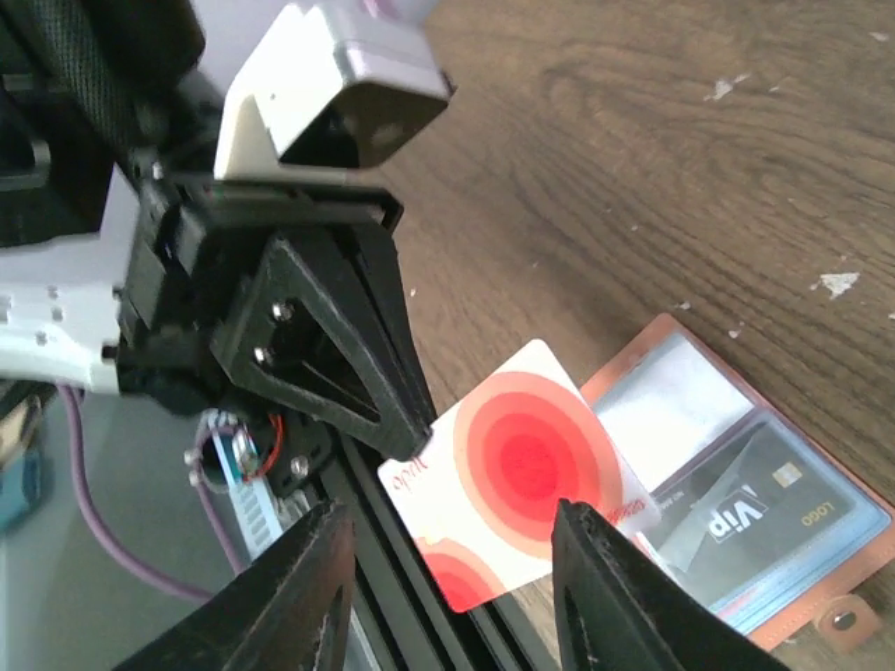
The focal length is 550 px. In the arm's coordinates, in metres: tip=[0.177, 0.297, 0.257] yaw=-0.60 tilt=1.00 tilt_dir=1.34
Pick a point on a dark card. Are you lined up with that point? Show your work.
Dark card: at (753, 502)
Spot straight below the gripper: (681, 581)
Offset right in the picture ~ 0.042 m
Offset up in the picture ~ 0.035 m
Picture right, in the arm's axes = (cos(yaw), sin(yaw)) = (cos(-0.60), sin(-0.60)) = (0.825, -0.565)
Picture up, in the arm's axes = (-sin(yaw), cos(yaw)) = (0.565, 0.825)
Move = offset right * picture right + offset up * picture up = 0.042 * (0.825, -0.565) + 0.035 * (0.565, 0.825) = (0.054, 0.005) m
Goal = tip + move = (0.177, 0.297) + (0.054, 0.005) = (0.231, 0.302) m
Length of the move = sqrt(0.054**2 + 0.005**2) = 0.054 m
Lined up (within 0.02 m)? 0.054 >= 0.02, so no
